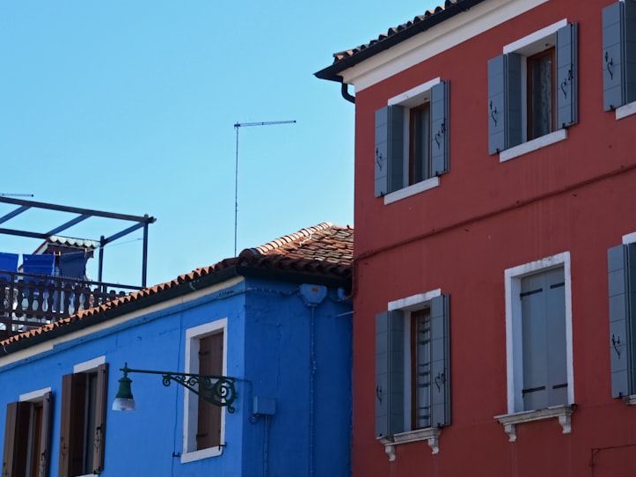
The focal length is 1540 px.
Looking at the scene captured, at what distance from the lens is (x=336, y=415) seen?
1855cm

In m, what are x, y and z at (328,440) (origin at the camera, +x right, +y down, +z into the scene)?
(0.13, 2.42, 18.45)

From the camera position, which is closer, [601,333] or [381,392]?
[601,333]

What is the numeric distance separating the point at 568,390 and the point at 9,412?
1091 cm

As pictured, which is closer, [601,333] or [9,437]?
[601,333]

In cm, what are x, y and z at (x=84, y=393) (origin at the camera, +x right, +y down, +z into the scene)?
(-329, 219, 2175)

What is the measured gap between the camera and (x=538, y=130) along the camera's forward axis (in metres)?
16.6

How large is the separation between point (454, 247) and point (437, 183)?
0.85 meters

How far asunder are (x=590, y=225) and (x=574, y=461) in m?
2.34

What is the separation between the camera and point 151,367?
20.0m

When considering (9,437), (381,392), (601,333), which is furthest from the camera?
(9,437)

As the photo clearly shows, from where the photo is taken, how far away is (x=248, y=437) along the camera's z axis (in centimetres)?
1794

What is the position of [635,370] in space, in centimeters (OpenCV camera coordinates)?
(298, 124, 1444)

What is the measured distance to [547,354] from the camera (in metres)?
15.8

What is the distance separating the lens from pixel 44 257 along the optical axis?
27.8 metres

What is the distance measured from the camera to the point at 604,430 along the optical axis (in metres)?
14.8

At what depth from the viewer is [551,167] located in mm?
15962

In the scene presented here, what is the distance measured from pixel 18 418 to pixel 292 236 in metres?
5.74

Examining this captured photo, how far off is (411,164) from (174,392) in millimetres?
4191

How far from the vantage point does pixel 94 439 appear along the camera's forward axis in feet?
69.1

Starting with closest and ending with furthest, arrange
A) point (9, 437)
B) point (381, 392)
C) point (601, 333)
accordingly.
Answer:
1. point (601, 333)
2. point (381, 392)
3. point (9, 437)

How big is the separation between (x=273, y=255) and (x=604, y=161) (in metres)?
4.76
